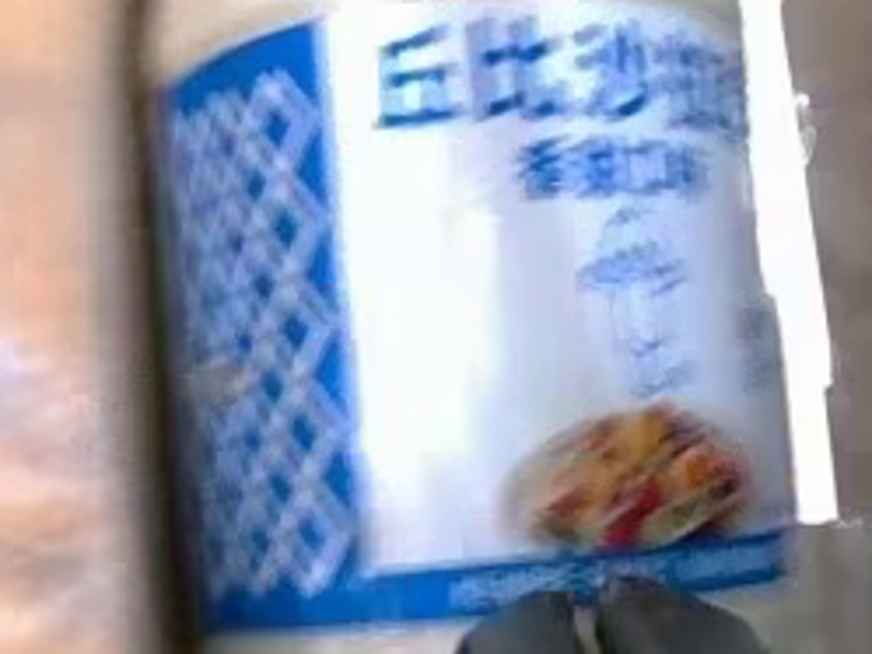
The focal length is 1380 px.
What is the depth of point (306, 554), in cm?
10.9
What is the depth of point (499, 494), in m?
0.108
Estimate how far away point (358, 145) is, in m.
0.108
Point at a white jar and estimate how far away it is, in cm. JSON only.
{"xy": [481, 358], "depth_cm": 10.8}
